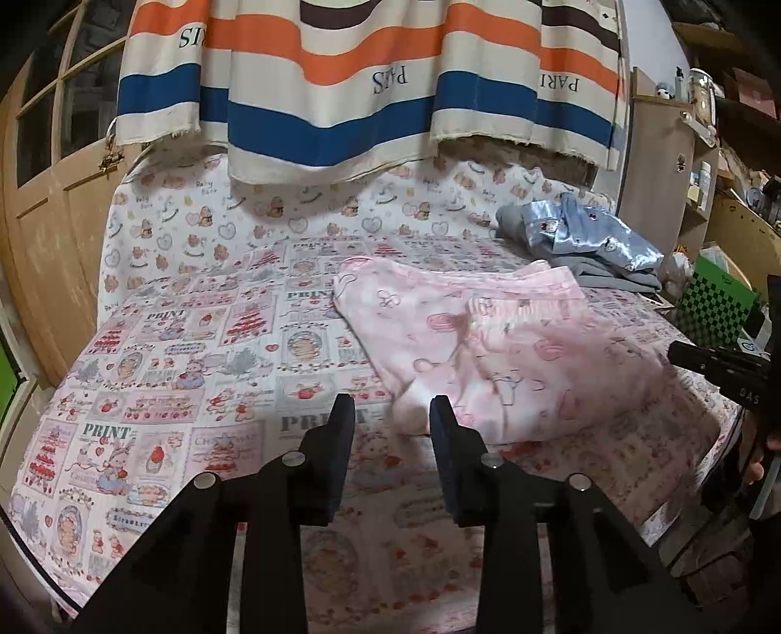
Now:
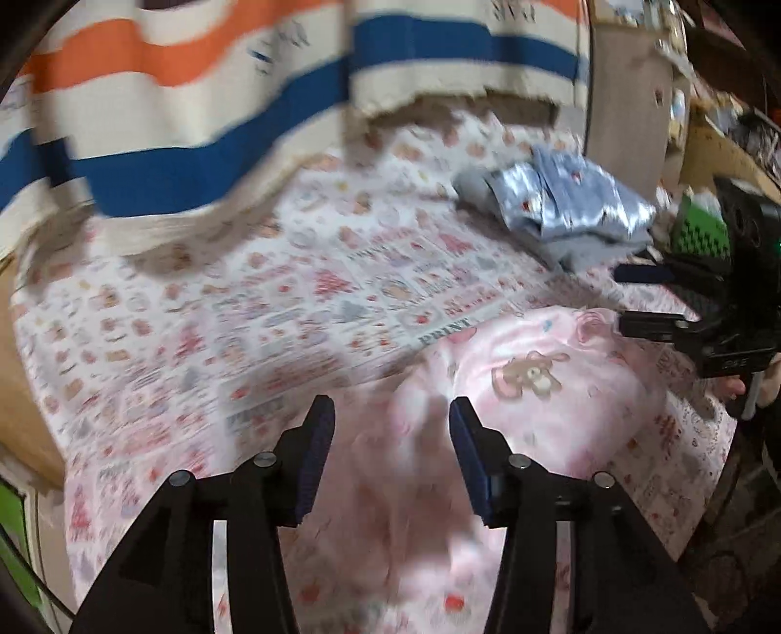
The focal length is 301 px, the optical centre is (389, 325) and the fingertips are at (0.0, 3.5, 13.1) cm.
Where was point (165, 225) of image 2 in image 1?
[284, 169]
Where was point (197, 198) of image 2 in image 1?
[312, 161]
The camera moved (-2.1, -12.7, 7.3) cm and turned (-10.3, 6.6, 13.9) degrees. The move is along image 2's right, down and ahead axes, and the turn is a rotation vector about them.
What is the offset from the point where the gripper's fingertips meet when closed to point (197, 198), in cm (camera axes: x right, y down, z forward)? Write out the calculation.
Same point in image 1: (312, 161)
Lens distortion: too large to triangulate
Depth: about 21.6 cm
Right of the camera: about -17.5 cm
Down from the camera: about -11.6 cm
Offset = (right, down, depth) - fingertips = (-17.5, -11.6, 21.6) - (0.0, 3.5, 13.1) = (-17.5, -15.1, 8.5) cm
Is that point where the fingertips would close? no
